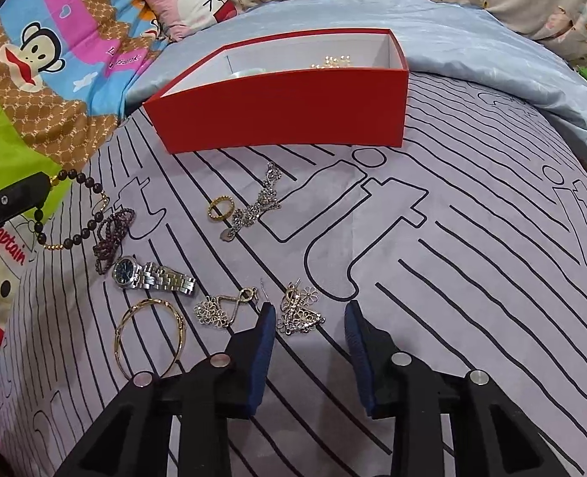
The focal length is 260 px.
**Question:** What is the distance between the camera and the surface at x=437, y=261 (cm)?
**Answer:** It's 12.9 centimetres away.

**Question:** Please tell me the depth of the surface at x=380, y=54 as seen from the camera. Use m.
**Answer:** Depth: 0.260 metres.

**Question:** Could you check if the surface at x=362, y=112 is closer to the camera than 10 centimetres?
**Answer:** No

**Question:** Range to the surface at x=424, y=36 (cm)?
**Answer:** Roughly 30.3 centimetres from the viewpoint.

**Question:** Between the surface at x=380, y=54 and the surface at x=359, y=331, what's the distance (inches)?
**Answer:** approx 12.9 inches

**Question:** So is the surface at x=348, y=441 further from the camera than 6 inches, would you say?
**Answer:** No

